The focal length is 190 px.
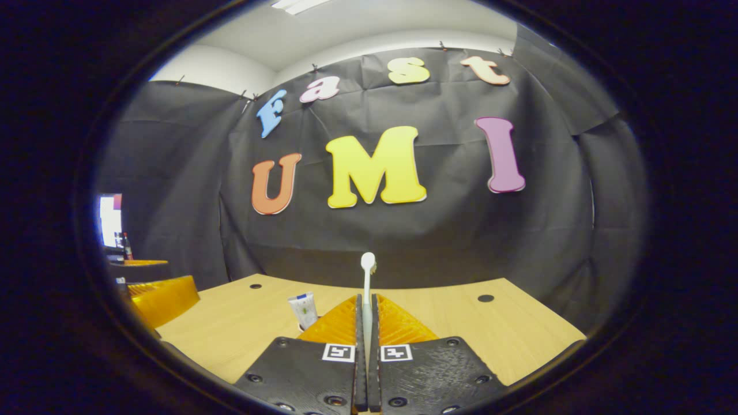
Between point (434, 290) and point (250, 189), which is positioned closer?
point (434, 290)

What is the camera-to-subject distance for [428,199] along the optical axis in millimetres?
600

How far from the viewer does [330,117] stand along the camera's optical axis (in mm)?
754

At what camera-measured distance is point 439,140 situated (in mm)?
594

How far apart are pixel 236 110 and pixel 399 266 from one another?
1667 millimetres

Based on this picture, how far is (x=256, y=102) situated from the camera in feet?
3.215

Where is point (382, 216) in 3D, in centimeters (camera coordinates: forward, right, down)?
(64.5, 4.3, 1.6)

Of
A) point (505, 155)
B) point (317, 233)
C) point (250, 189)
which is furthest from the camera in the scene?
point (250, 189)

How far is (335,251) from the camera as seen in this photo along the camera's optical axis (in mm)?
674

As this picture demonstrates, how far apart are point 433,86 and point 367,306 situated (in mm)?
938

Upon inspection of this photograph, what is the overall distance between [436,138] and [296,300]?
70.3cm

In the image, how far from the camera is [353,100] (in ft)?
2.397

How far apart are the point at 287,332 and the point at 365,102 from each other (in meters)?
1.014

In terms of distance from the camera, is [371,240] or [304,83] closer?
[371,240]

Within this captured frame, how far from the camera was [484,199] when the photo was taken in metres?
0.530

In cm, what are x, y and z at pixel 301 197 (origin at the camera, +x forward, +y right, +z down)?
(75.0, -29.7, -7.0)

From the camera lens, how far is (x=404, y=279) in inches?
24.44

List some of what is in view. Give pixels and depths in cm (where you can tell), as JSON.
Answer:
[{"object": "toothpaste tube", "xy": [305, 309], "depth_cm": 29.9}, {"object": "toothbrush", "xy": [366, 277]}, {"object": "desktop", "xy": [461, 322], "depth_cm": 35.0}]
